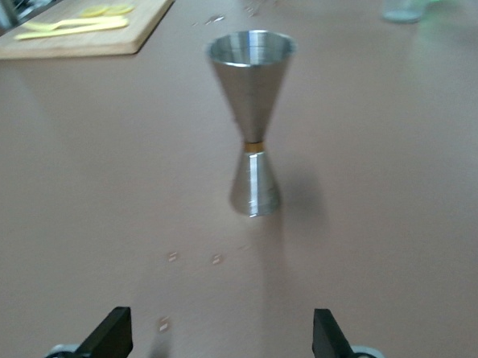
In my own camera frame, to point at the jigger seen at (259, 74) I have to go up.
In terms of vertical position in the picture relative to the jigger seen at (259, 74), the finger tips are further down.
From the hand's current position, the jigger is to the right.
